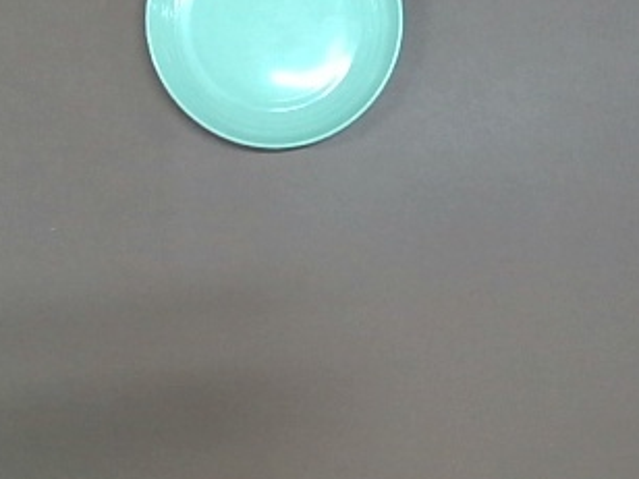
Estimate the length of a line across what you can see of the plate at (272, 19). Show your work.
Actual size ≈ 19.7 cm
Edges: (146, 19), (401, 19)
Size in pixels = 401 - 146 = 255 px
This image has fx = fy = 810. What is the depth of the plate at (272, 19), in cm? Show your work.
Depth = focal length × actual size / size in pixels = 810 × 19.7 / 255 = 62.6 cm
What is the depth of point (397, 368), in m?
0.653
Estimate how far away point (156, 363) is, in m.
0.652
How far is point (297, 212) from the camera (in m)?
0.647
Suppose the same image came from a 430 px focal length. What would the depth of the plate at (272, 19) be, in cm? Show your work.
Depth = focal length × actual size / size in pixels = 430 × 19.7 / 255 = 33.2 cm
